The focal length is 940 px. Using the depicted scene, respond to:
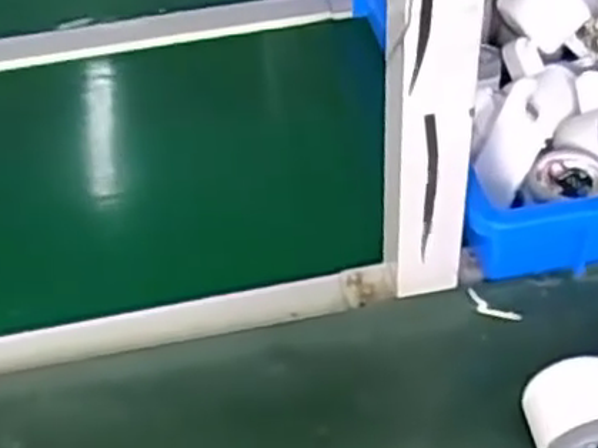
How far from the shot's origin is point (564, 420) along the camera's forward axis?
51.0cm

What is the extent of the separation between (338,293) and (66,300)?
1.558ft

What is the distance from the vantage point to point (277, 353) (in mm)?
600

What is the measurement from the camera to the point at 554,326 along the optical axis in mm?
591

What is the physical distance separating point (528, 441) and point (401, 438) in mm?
73

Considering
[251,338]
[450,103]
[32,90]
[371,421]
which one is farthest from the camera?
[32,90]

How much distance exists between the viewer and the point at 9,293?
94.6 centimetres

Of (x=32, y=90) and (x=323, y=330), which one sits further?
(x=32, y=90)

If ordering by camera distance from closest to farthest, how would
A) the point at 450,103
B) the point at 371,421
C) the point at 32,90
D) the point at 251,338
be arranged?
the point at 450,103 < the point at 371,421 < the point at 251,338 < the point at 32,90

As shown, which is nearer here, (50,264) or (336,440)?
(336,440)

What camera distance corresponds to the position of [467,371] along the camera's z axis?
1.875 ft

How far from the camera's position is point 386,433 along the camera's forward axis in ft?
1.808

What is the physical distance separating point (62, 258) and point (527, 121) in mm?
565

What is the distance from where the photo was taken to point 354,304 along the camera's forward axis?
62.2 centimetres

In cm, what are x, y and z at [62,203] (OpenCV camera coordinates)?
(-24.9, -2.2, 100.2)

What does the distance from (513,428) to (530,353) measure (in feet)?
0.186

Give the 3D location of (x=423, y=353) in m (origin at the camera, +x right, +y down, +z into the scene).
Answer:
(0.077, 0.081, 0.586)

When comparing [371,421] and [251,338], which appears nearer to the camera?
[371,421]

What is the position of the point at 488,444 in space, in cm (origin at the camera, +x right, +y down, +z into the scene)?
(10.9, 12.7, 53.8)

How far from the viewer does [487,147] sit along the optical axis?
24.95 inches

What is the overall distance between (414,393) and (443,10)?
0.762ft

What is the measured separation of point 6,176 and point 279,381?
464 millimetres

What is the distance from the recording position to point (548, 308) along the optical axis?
60.1 cm
